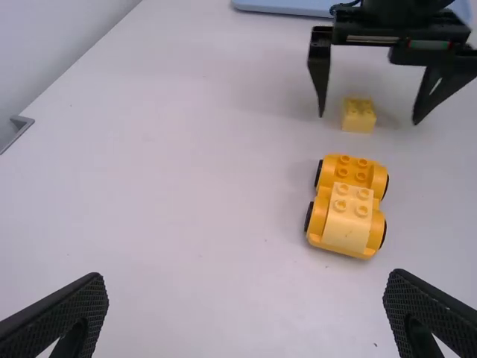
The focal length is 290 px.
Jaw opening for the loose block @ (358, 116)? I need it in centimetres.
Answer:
3.4 cm.
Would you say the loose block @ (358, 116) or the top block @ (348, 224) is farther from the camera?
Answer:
The loose block.
